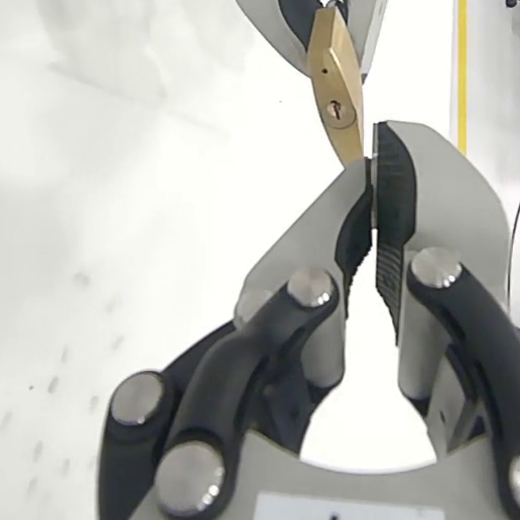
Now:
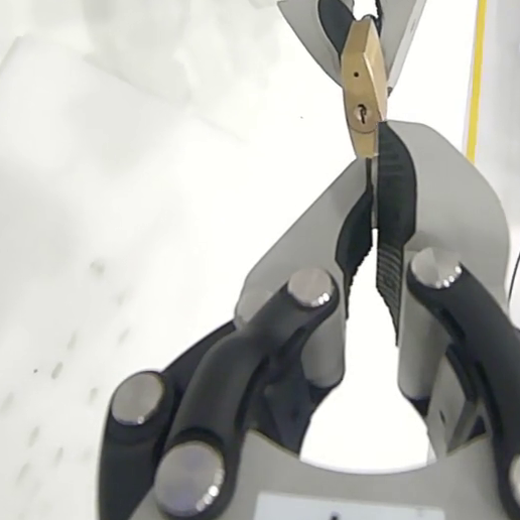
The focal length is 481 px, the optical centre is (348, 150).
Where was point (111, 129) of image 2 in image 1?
[81, 135]
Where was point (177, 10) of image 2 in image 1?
[138, 3]
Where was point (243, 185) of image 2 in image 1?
[226, 177]
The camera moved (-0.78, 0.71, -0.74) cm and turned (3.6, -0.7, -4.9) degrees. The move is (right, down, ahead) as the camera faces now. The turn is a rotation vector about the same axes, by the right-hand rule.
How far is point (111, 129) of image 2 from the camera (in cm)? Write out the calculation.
Same point in image 1: (81, 135)
Lens distortion: too large to triangulate
Estimated depth ≈ 24.9 cm
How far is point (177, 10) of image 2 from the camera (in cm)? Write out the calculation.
Same point in image 1: (138, 3)
Lens distortion: too large to triangulate
Estimated depth ≈ 28.0 cm
